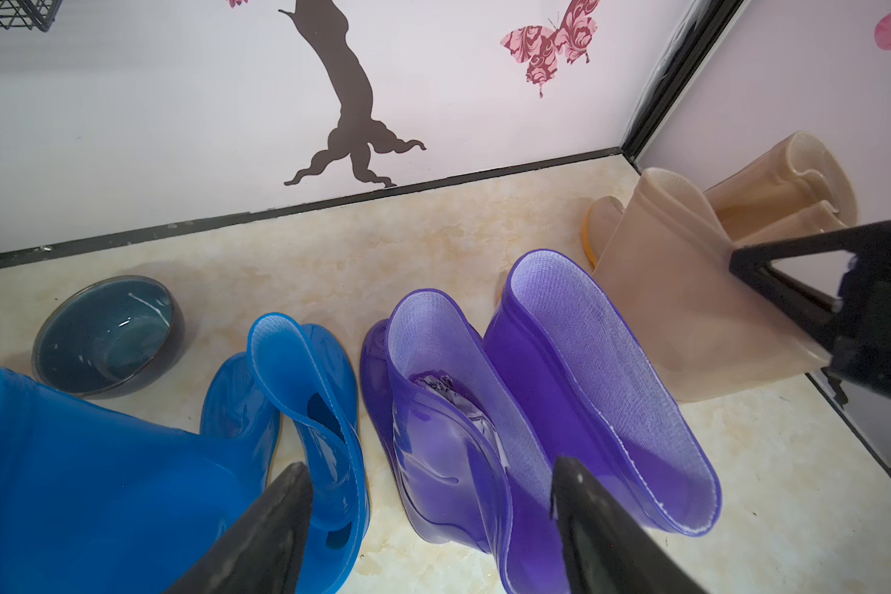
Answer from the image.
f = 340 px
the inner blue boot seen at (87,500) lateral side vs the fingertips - Left
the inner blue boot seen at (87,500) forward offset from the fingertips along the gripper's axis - 2.2 inches
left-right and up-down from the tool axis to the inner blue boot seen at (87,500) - Left: 7.4 inches, down: 3.7 inches
